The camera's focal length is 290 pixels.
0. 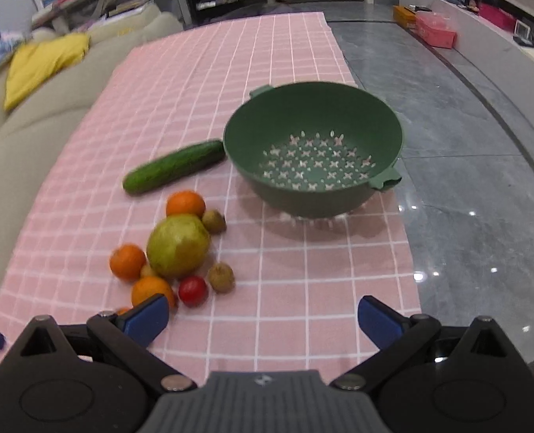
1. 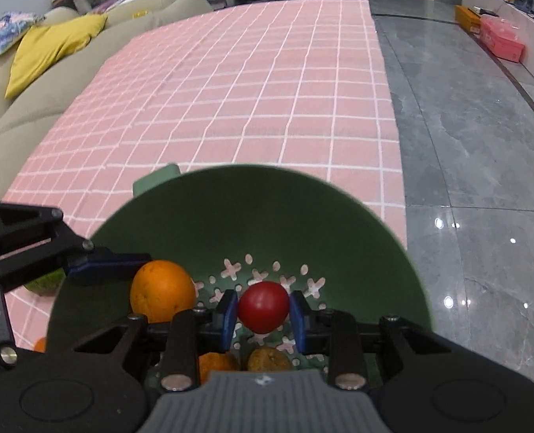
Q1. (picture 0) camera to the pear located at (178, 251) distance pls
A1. Along the camera's viewing axis, the pear located at (178, 251) is 27.3 cm out.

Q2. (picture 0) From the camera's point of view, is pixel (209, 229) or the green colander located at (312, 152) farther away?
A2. As for the green colander located at (312, 152) and pixel (209, 229), the farther away is the green colander located at (312, 152).

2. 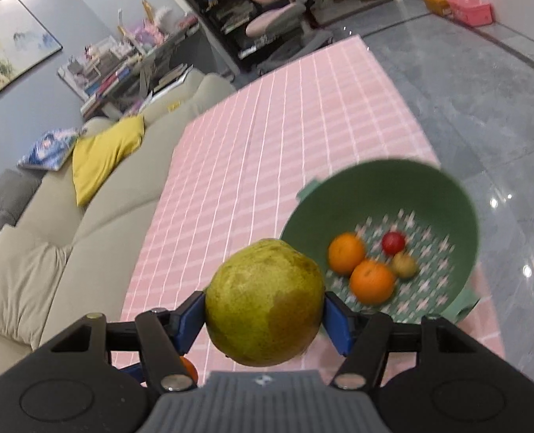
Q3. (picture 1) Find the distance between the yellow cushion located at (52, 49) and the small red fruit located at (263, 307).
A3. The direct distance between the yellow cushion located at (52, 49) and the small red fruit located at (263, 307) works out to 130.7 cm.

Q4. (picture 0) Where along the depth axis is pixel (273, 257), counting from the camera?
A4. By my estimate, pixel (273, 257) is 31.2 cm from the camera.

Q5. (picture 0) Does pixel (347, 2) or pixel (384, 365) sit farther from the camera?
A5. Of the pair pixel (347, 2) and pixel (384, 365), the one farther out is pixel (347, 2).

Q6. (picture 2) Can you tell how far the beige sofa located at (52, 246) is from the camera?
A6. Looking through the camera, the beige sofa located at (52, 246) is about 94.2 cm away.

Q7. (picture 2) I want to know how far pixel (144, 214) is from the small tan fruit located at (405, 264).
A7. The segment joining pixel (144, 214) and the small tan fruit located at (405, 264) has a length of 70.8 cm.

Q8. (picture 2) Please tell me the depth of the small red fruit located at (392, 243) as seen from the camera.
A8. The photo places the small red fruit located at (392, 243) at a depth of 29.5 cm.

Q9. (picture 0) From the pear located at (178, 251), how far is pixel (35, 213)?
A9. Measured point to point, the pear located at (178, 251) and pixel (35, 213) are 38.6 cm apart.

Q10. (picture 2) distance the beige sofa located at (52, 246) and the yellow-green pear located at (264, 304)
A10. The 3D distance between the beige sofa located at (52, 246) and the yellow-green pear located at (264, 304) comes to 118.7 cm.

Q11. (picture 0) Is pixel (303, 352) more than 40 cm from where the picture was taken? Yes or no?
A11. No

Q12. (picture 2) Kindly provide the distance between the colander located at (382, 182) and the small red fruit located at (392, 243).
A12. Taking depth into account, the colander located at (382, 182) and the small red fruit located at (392, 243) are 7.0 cm apart.

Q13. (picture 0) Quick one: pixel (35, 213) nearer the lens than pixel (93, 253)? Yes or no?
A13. No

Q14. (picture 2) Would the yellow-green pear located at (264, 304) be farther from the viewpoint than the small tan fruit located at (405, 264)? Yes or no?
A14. No

